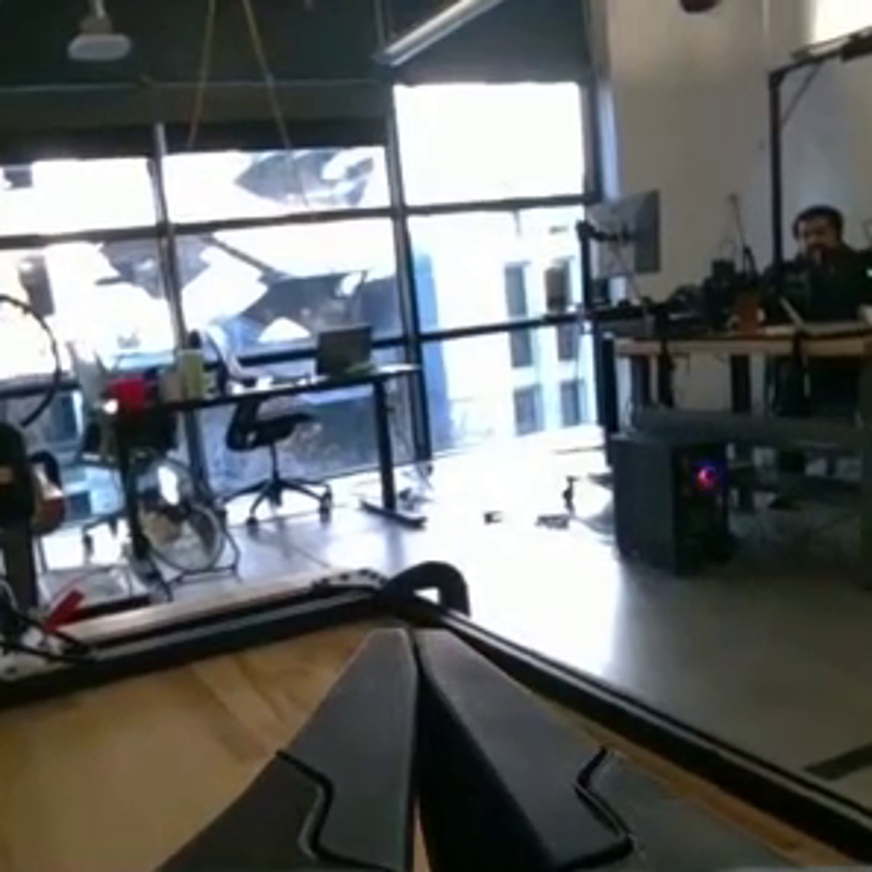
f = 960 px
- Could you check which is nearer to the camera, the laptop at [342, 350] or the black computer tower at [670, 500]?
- The black computer tower
